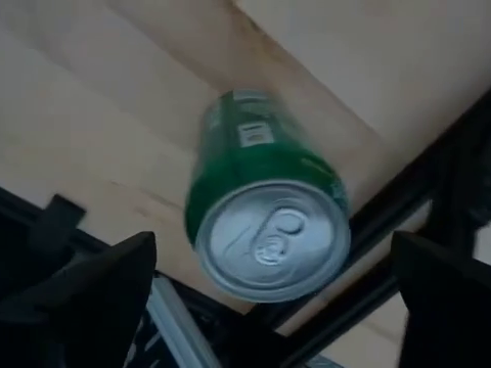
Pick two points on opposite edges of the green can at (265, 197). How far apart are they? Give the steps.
True span ≈ 5.3 cm
Edge pixels: (198, 252), (317, 156)
Apparent span = √((317 − 198)² + (252 − 156)²) = 153 px
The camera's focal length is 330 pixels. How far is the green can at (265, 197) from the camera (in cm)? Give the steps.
Distance from the camera = focal length × true span ÷ apparent span = 330 × 5.3 ÷ 153 = 11.4 cm
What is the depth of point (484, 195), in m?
0.193
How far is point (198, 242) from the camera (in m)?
0.112
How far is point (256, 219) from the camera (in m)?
0.111
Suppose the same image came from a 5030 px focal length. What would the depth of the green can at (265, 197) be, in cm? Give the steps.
Distance from the camera = focal length × true span ÷ apparent span = 5030 × 5.3 ÷ 153 = 174.2 cm
